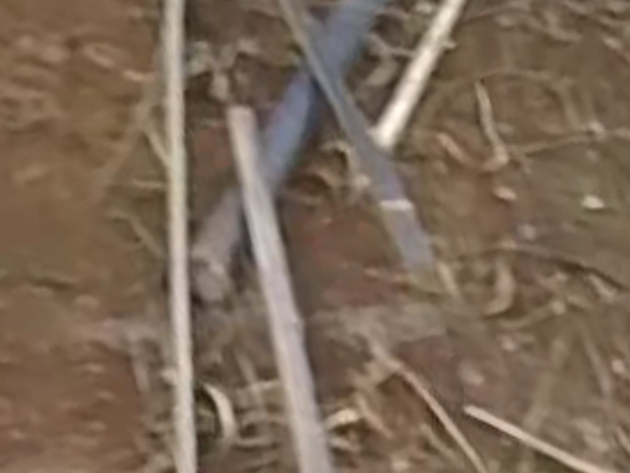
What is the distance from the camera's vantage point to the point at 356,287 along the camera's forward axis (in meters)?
0.954

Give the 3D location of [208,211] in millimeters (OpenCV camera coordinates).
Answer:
(-62, -15, 963)

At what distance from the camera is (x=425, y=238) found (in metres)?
0.927

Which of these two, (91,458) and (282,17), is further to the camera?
(282,17)

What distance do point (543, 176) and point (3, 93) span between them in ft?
1.142

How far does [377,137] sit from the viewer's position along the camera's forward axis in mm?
1001

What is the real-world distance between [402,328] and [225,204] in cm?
12.8

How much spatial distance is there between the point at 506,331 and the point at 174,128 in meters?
0.243

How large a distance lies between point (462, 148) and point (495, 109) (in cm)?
3.8

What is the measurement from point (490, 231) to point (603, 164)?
0.087 m

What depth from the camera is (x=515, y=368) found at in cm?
91.7

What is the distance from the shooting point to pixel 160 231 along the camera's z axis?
0.984 metres

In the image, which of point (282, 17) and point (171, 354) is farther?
point (282, 17)

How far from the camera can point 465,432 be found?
35.38 inches

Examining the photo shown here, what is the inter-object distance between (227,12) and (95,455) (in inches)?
12.12

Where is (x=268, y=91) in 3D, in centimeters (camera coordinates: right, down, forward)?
(-3.0, -9.3, 103.5)

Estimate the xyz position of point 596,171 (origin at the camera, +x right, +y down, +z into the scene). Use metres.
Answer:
(0.172, -0.039, 0.981)

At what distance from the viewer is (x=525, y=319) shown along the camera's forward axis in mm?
934

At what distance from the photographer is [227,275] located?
0.948 m

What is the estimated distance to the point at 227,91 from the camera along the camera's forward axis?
1036mm
